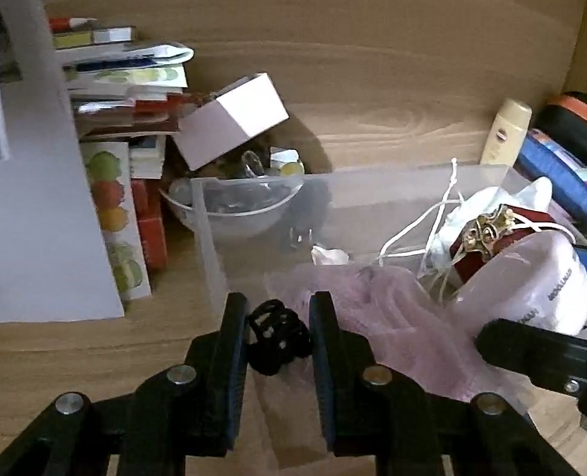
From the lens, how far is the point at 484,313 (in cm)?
12.4

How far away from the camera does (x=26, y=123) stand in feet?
0.401

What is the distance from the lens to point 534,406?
192 mm

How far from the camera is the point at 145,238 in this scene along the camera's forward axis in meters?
0.214

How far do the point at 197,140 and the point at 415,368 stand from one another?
0.179 m

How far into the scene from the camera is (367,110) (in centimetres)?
33.3

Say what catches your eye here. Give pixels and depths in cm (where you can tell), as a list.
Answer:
- white booklet (40, 183): 14.4 cm
- pale pink mesh cloth (377, 308)
- small black hair clip (274, 339): 11.0 cm
- clear plastic bin (215, 242)

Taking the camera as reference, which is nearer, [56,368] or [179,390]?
[179,390]

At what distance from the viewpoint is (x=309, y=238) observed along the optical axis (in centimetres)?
26.3

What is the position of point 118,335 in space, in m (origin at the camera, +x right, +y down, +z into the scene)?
(-0.108, 0.063, 0.208)

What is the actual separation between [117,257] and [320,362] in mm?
162

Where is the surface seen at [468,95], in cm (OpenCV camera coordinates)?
(19.6, -15.5, 35.8)

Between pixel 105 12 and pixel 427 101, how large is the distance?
1.015 feet

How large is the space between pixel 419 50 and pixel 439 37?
0.028 metres

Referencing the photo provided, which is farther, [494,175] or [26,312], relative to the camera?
[494,175]

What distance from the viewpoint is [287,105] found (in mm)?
304

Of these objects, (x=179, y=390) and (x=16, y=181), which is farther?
(x=16, y=181)

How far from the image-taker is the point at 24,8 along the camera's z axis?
82 mm
